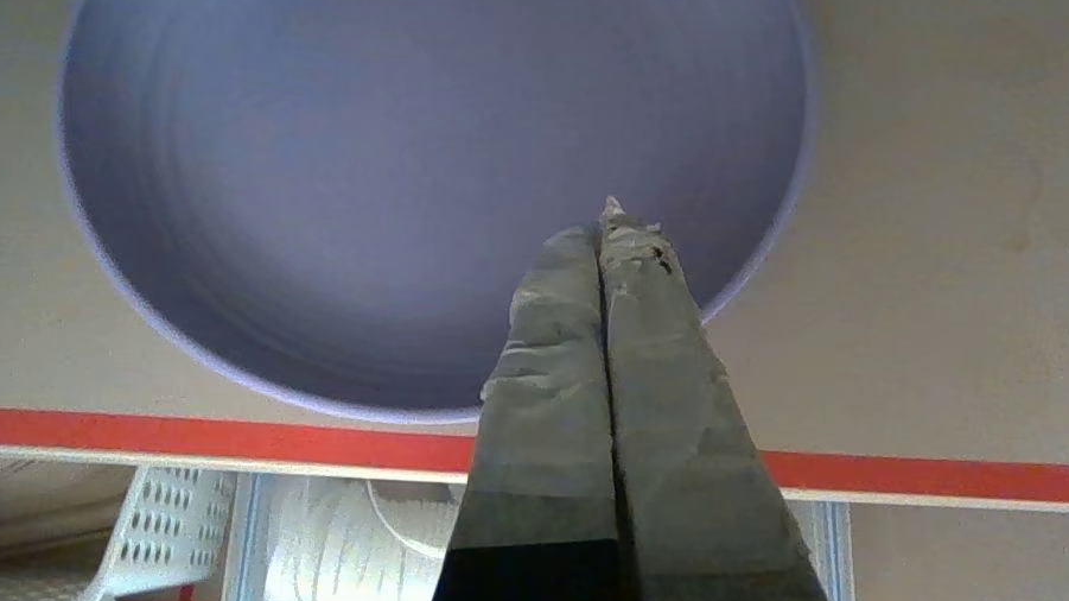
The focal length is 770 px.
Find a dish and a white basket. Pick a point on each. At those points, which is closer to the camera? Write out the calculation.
Dish: pixel (432, 127), depth ~ 23.0 cm
White basket: pixel (78, 569), depth ~ 41.2 cm
Compare the depths: 23.0 < 41.2
Closer: dish
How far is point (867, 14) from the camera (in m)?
0.253
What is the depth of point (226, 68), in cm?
22.9
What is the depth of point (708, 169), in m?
0.219
